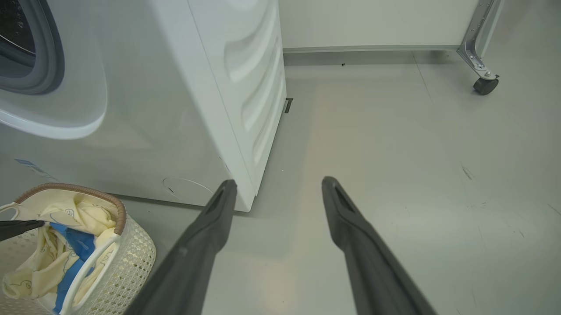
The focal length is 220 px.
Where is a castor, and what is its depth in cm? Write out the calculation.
Position in the image: (484, 82)
Edges: (473, 86), (495, 86)
Apparent span = 495 - 473 = 22 px
Physical span: about 6.3 cm
Distance = focal length * physical span / apparent span = 220 * 6.3 / 22 = 63.0 cm
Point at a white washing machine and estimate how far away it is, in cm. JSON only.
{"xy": [175, 109], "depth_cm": 24.9}
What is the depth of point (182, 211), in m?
0.49
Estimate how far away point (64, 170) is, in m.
0.46
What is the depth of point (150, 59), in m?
0.20
